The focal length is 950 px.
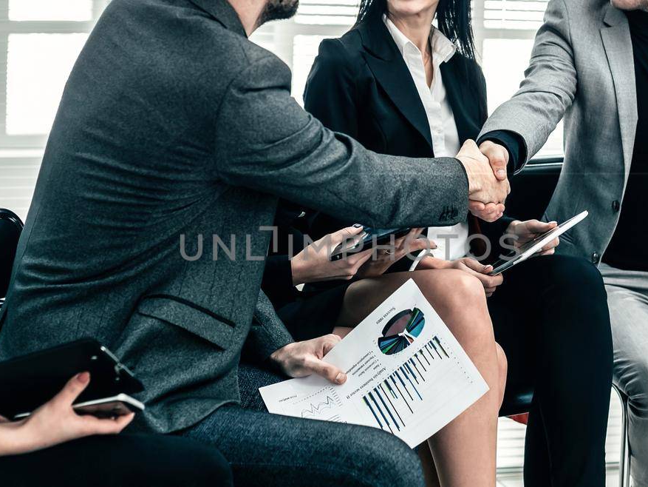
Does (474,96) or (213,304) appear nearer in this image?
(213,304)

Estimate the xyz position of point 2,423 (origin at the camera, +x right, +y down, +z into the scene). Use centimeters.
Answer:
(-37, 21, 111)

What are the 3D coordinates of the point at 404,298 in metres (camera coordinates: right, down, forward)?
(0.13, 0.09, 1.58)

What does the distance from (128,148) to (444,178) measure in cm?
53

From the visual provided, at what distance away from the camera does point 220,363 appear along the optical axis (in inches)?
52.4

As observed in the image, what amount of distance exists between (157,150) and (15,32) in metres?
1.63

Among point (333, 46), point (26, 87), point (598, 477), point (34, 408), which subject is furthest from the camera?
point (26, 87)

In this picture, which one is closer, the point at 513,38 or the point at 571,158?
the point at 571,158

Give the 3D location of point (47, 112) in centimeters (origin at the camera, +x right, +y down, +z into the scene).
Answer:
(-79, -38, 274)

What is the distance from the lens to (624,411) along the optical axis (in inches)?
79.1

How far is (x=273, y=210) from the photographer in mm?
1413

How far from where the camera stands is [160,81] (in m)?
1.24

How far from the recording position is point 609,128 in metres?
2.09

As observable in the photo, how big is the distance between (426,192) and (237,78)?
40 centimetres

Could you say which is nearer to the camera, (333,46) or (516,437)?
(333,46)

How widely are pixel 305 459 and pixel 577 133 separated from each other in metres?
1.22

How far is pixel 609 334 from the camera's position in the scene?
179 centimetres

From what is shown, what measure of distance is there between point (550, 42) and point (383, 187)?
0.95 m

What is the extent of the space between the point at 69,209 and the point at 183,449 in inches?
14.5

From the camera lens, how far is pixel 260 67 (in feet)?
4.18

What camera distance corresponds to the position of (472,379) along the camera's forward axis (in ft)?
4.93

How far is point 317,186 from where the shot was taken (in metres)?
1.36

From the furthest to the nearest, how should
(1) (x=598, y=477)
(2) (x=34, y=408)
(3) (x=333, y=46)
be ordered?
(3) (x=333, y=46)
(1) (x=598, y=477)
(2) (x=34, y=408)
